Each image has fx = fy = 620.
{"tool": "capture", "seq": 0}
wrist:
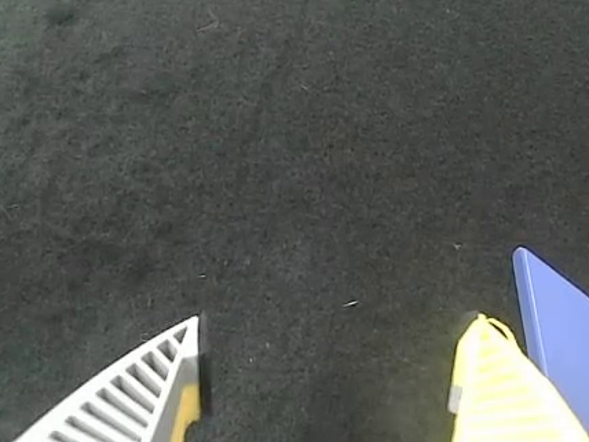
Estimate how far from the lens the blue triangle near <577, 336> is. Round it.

~18 centimeters

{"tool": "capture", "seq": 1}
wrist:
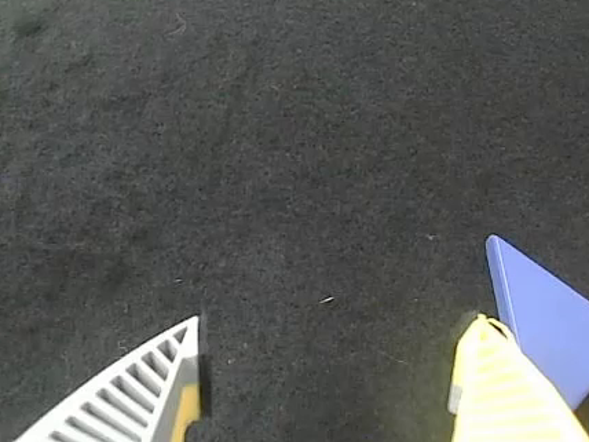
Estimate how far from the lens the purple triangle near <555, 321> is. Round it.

~18 centimeters

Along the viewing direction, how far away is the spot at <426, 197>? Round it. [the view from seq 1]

~22 centimeters

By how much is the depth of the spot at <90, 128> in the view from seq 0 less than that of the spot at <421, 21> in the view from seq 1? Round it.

4 centimeters

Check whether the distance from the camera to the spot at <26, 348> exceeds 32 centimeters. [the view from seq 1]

no

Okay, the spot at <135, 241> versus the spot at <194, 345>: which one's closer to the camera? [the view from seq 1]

the spot at <194, 345>

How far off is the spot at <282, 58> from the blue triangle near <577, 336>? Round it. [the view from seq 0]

~15 centimeters

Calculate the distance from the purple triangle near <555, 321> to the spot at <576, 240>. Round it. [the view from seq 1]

~4 centimeters

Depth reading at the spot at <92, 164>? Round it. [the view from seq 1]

~22 centimeters

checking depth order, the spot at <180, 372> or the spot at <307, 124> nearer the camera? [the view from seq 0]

the spot at <180, 372>

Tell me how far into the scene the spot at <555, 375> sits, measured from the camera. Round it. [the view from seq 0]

~17 centimeters

